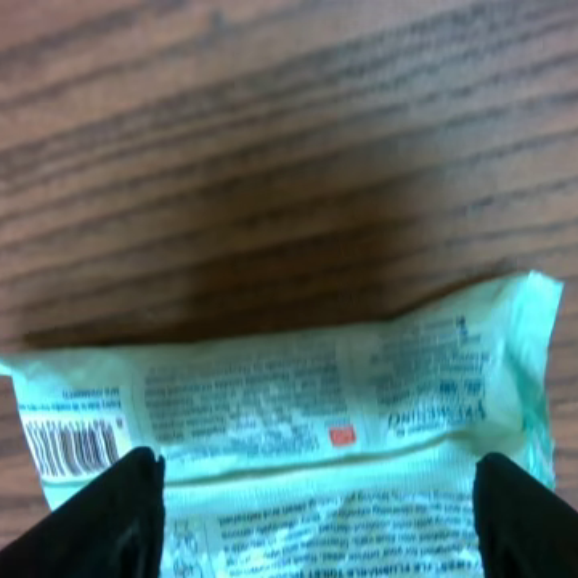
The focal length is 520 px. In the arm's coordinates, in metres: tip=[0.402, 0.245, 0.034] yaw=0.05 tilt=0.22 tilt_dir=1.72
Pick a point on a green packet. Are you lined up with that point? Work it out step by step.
Green packet: at (321, 431)
Spot straight below the gripper: (333, 447)
Gap right in the image ≈ -0.002 m
Gap up in the image ≈ 0.003 m
Image right, in the arm's axes = (cos(yaw), sin(yaw)) = (cos(0.05), sin(0.05)) = (0.999, 0.050)
Image up, in the arm's axes = (-sin(yaw), cos(yaw)) = (-0.050, 0.999)
Move = gap right × image right + gap up × image up = -0.002 × (0.999, 0.050) + 0.003 × (-0.050, 0.999) = (-0.002, 0.003) m
Target = tip + move = (0.402, 0.245) + (-0.002, 0.003) = (0.400, 0.248) m
Distance to move = √((-0.002)² + 0.003²) = 0.004 m
Lined up (within 0.02 m)? 0.004 < 0.02, so yes
